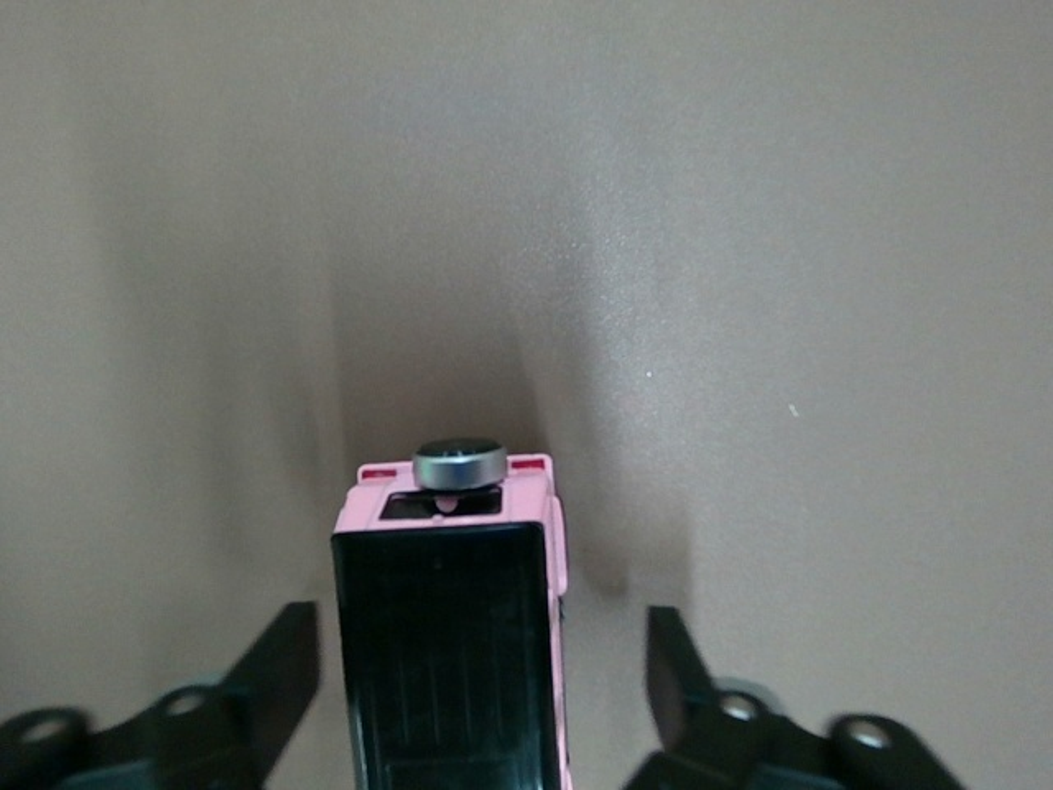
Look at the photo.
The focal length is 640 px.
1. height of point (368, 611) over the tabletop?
5.3 centimeters
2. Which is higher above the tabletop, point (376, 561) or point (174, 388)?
point (376, 561)
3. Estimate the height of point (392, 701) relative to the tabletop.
5.4 centimeters
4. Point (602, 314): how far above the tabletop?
0.0 centimeters
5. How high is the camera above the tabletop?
17.3 centimeters
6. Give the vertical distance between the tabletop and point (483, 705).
5.4 centimeters
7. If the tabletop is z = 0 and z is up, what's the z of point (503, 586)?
5.4 centimeters
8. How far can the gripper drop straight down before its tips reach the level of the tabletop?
1.5 centimeters
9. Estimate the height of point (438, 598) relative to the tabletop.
5.4 centimeters
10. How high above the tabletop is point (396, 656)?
5.4 centimeters
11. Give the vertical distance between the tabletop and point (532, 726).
5.4 centimeters
